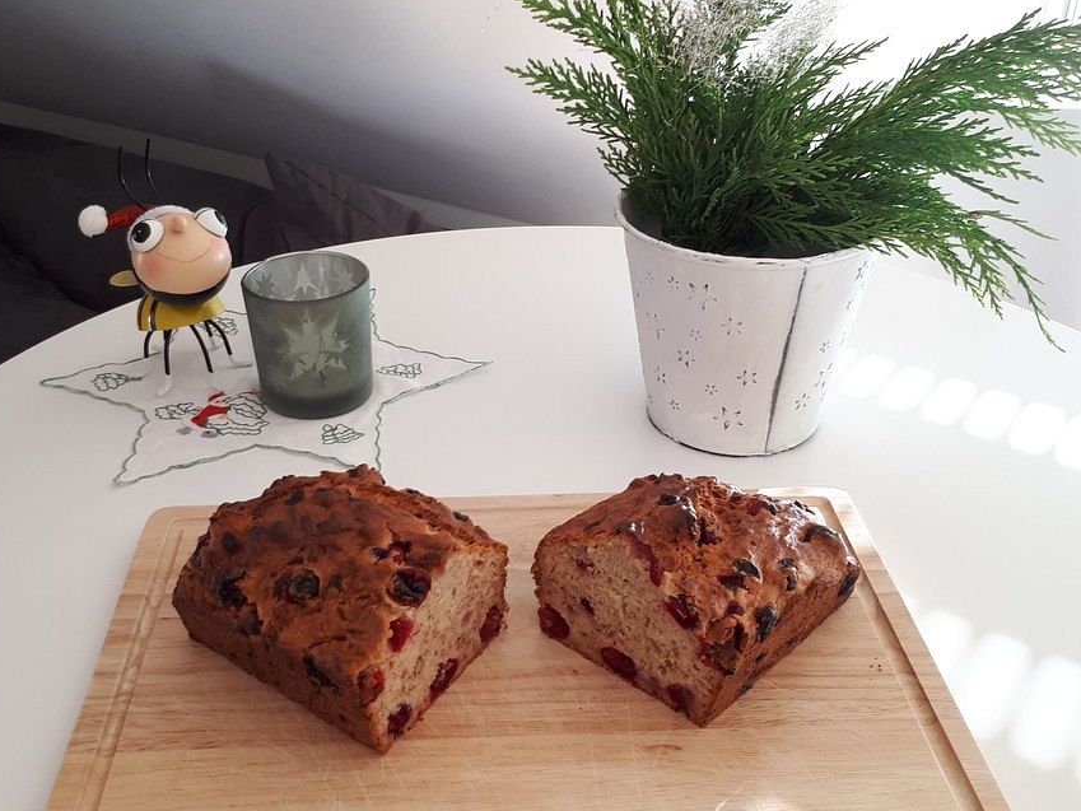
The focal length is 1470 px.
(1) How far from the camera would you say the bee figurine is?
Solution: In this image, the depth of the bee figurine is roughly 29.5 inches.
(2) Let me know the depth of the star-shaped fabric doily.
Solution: Measured from the camera, the star-shaped fabric doily is 31.3 inches away.
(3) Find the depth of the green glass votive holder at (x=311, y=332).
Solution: The green glass votive holder at (x=311, y=332) has a depth from the camera of 29.6 inches.
